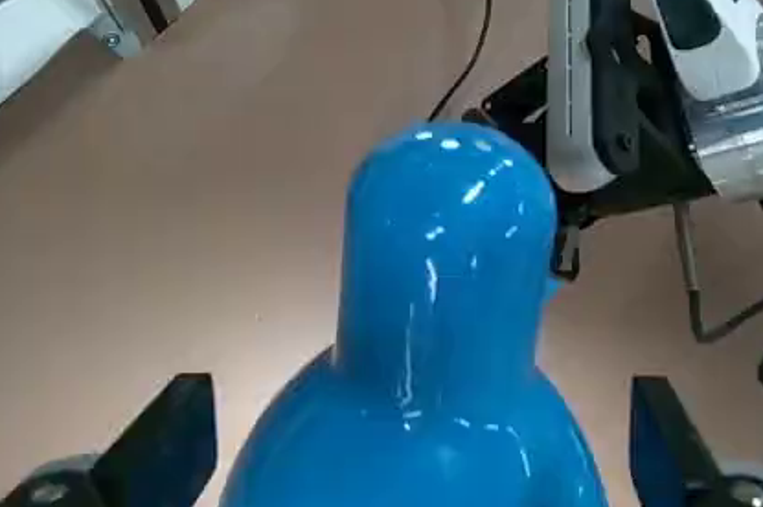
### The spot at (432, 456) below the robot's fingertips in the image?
Yes.

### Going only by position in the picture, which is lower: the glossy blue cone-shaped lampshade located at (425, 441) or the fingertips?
The glossy blue cone-shaped lampshade located at (425, 441).

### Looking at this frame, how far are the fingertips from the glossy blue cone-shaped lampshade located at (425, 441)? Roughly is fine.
2 cm.

